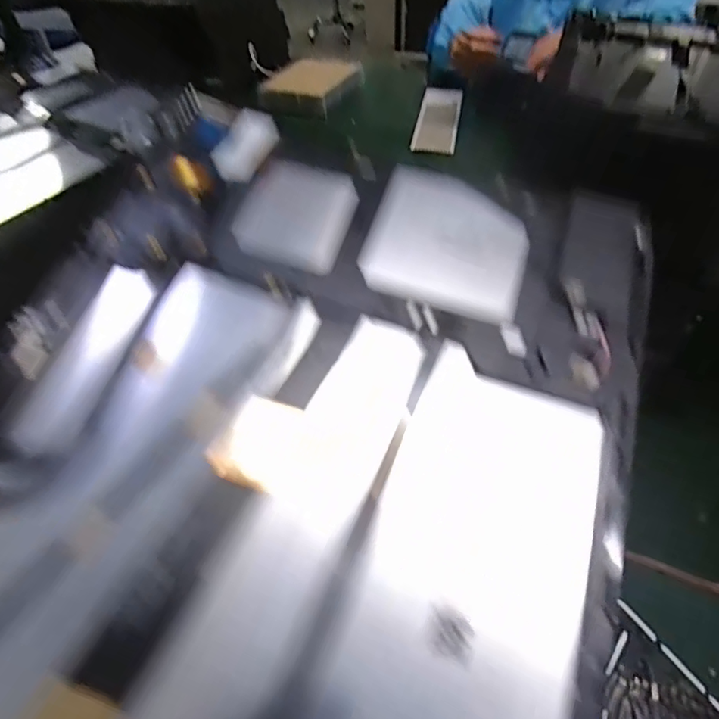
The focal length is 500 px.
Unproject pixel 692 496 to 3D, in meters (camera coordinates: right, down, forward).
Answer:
(0.276, 0.113, 0.415)

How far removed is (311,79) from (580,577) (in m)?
1.24

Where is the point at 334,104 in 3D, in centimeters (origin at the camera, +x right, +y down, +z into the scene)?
(-5.6, -57.7, 113.1)

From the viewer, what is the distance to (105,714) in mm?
94

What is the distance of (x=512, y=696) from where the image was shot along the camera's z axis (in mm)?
98

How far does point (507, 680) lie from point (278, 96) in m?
1.20

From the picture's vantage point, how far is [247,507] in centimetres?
10.8

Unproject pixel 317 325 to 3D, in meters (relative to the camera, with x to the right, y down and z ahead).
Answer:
(-0.011, -0.009, 0.131)

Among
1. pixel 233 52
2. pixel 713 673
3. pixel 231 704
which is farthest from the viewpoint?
pixel 233 52

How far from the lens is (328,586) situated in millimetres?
104

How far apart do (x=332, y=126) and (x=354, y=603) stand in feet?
3.92

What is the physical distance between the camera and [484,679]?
0.10 metres

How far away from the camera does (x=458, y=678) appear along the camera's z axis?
9.9 cm

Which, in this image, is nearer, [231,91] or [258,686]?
[258,686]

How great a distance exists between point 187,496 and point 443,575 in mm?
58

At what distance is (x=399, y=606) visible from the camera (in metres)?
0.10

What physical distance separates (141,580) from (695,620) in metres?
0.41

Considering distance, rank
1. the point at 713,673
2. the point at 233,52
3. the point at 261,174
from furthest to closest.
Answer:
the point at 233,52 → the point at 713,673 → the point at 261,174

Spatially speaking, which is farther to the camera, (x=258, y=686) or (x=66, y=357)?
(x=66, y=357)

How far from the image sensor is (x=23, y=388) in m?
0.12

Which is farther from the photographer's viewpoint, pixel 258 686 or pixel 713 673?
pixel 713 673

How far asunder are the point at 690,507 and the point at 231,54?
1307 millimetres

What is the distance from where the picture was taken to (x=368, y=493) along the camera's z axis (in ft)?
0.37
